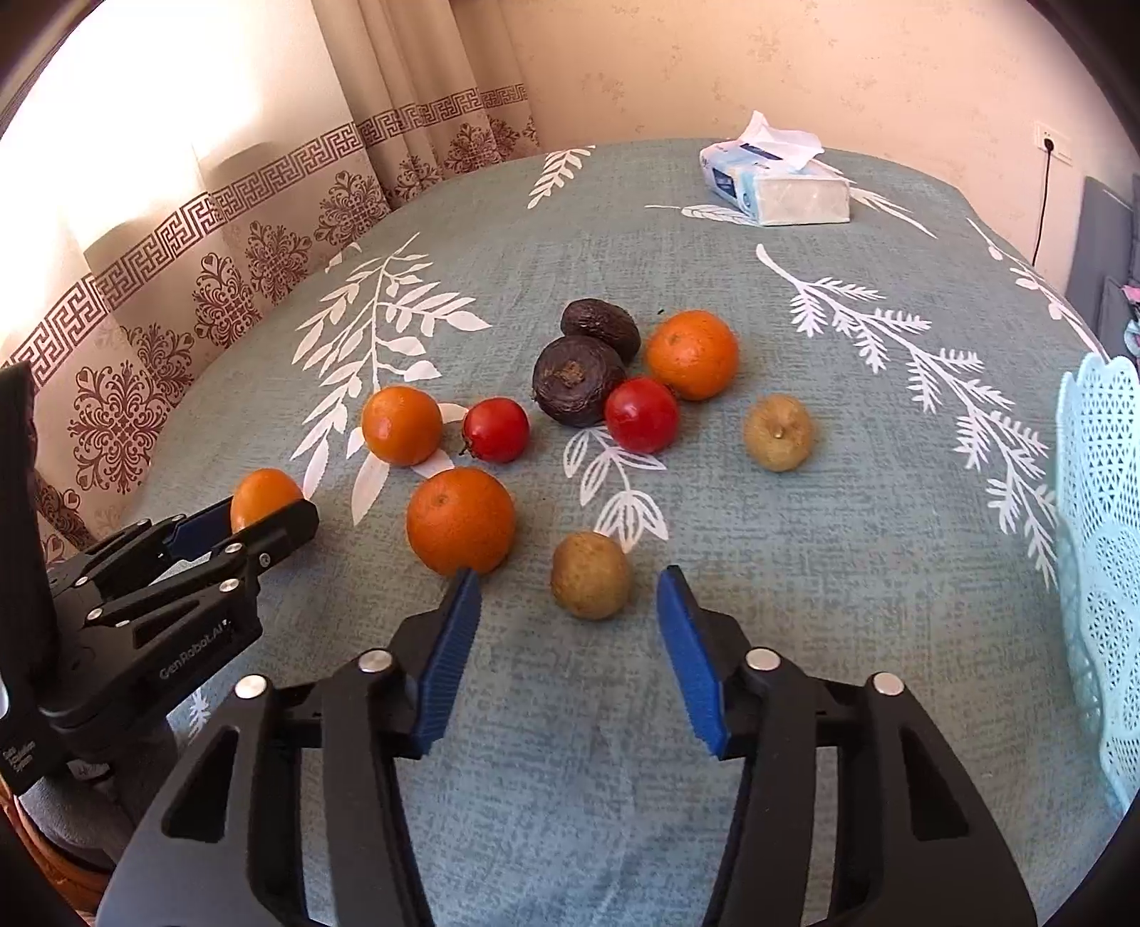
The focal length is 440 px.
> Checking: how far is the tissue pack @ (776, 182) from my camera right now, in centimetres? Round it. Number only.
25
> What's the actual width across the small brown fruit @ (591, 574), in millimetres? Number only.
25
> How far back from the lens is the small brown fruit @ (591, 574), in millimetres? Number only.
124
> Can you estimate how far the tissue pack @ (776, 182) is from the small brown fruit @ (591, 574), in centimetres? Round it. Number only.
32
